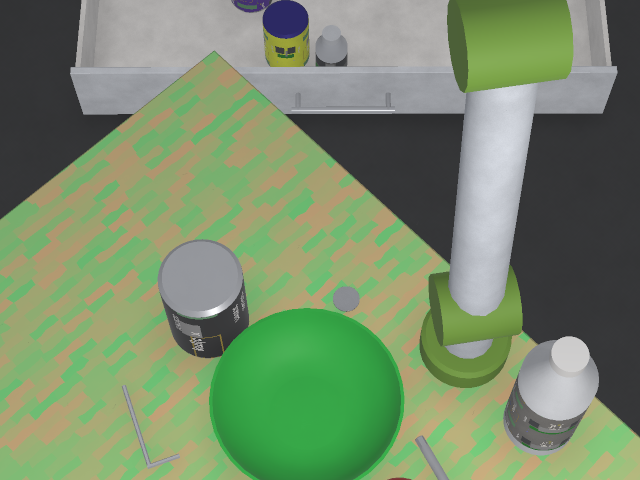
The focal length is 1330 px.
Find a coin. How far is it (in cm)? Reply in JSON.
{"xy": [346, 298], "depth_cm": 125.4}
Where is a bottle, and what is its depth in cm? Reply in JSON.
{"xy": [550, 395], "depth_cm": 107.2}
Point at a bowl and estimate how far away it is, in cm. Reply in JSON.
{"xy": [306, 398], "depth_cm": 121.0}
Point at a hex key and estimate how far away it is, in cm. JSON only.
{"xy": [140, 435], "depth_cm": 119.7}
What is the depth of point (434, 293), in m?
1.130
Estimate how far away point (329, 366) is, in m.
1.222
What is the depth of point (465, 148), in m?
0.945
